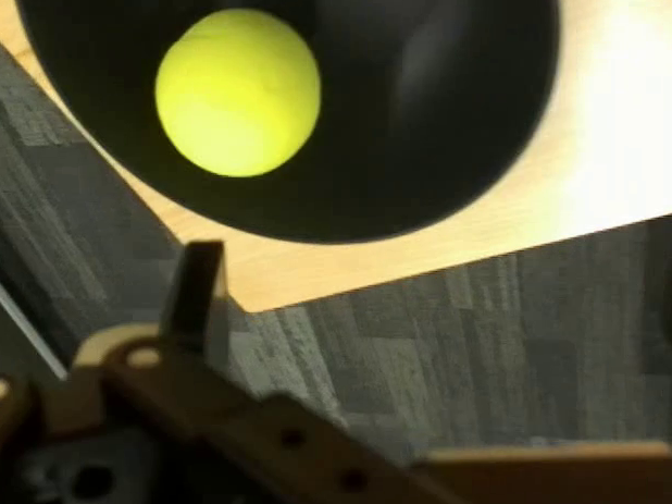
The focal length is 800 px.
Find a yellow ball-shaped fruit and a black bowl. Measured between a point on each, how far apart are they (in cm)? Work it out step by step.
Yellow ball-shaped fruit: at (237, 94), depth ≈ 26.8 cm
Black bowl: at (421, 144), depth ≈ 29.0 cm
Offset across the image ≈ 6.6 cm
Depth offset = 29.0 - 26.8 = 2.2 cm
Distance = √(offset across the image² + depth offset²) = √(6.6² + 2.2²) = 7.0 cm
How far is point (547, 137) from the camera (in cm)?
31.8
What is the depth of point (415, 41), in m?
0.296
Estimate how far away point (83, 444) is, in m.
0.099
